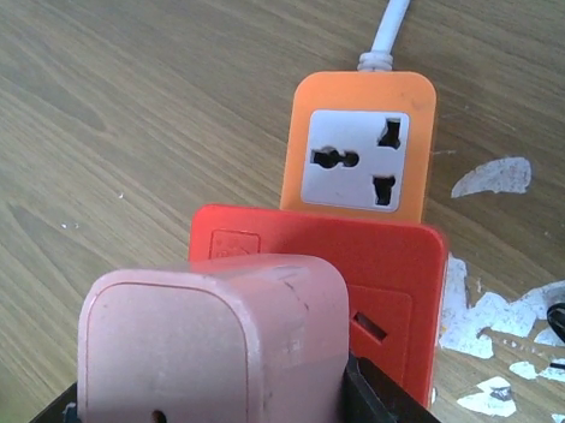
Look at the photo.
If a scanner moves across this frame right to left, which of the pink adapter at x=213, y=359 or the free white socket gets scanned earlier? Return JSON.
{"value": "the free white socket"}
Which side of the pink adapter at x=213, y=359 would I tap, right or left as seen in the image, to move it closer to the free white socket? Return JSON.
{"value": "left"}
Cropping in from just one edge, from which edge, bottom or top, would the free white socket survive longer than the pink adapter at x=213, y=359? Return JSON.
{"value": "bottom"}
If the gripper is at the image centre, which way, left or right, must it move in the image to get away from the red cube adapter at x=390, y=263? Return JSON.
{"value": "left"}
Suppose someone insists the pink adapter at x=213, y=359 is not farther from the camera than the free white socket. Are they right or wrong? Return JSON.
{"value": "right"}
